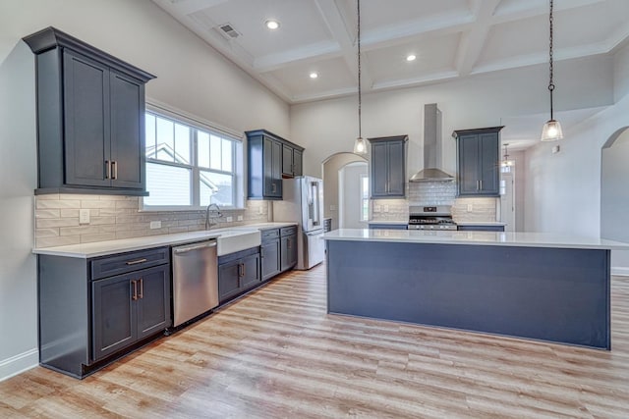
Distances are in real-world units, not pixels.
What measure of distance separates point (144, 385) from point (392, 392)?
1710 millimetres

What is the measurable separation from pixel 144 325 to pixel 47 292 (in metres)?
0.76

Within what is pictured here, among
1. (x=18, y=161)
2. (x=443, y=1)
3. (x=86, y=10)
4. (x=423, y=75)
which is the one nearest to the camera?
(x=18, y=161)

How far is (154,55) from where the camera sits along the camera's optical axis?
334 centimetres

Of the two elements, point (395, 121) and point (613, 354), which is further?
point (395, 121)

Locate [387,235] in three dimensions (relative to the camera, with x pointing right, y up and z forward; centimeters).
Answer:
(77, -28, 304)

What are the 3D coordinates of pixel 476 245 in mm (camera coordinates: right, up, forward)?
(1543, -347, 2746)

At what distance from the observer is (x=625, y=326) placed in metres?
2.88

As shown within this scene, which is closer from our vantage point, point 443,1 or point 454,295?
point 454,295

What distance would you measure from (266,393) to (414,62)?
17.3 feet

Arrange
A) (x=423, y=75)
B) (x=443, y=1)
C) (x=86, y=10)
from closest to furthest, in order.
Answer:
1. (x=86, y=10)
2. (x=443, y=1)
3. (x=423, y=75)

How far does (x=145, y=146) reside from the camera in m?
3.07

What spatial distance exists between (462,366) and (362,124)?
4858mm

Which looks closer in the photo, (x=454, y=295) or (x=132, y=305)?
(x=132, y=305)

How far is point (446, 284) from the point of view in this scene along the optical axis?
2.86m

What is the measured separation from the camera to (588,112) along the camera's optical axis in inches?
191

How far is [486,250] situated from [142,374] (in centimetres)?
309

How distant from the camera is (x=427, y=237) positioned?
2840 millimetres

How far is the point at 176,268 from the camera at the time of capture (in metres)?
2.79

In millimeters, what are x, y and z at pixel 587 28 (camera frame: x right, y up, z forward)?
(3861, 2560, 4074)

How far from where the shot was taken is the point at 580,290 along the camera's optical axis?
98.2 inches

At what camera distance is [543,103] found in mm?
4938

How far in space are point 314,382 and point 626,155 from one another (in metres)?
6.06
